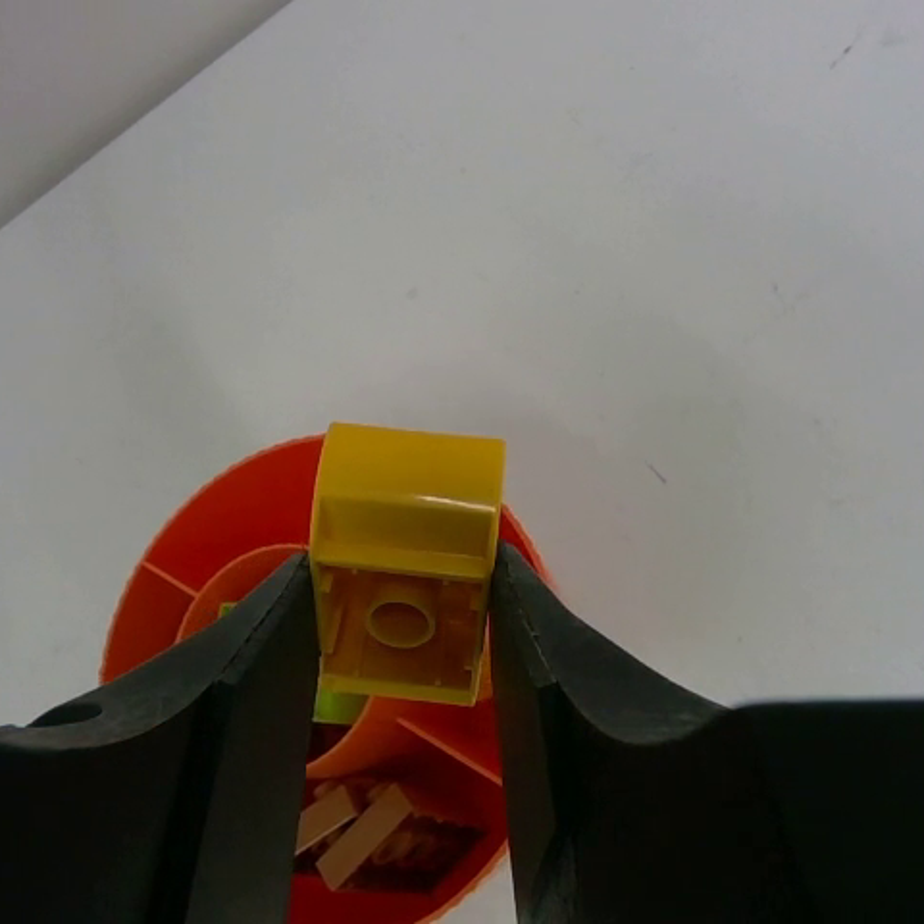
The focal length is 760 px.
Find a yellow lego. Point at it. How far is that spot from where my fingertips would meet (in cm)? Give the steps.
Where the fingertips would meet: pixel (406, 566), depth ~ 14.9 cm
Yellow lego: pixel (405, 501), depth ~ 12.3 cm
Ahead = object depth - fingertip depth = 12.3 - 14.9 = -2.6 cm
Right of the fingertips ~ 0.1 cm
Down from the fingertips ~ -1.4 cm
Straight-line distance = sqrt(ahead**2 + right**2 + down**2) = sqrt((-2.6)**2 + 0.1**2 + (-1.4)**2) = 3.0 cm
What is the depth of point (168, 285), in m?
0.420
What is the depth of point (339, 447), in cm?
12.8
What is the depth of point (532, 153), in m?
0.383
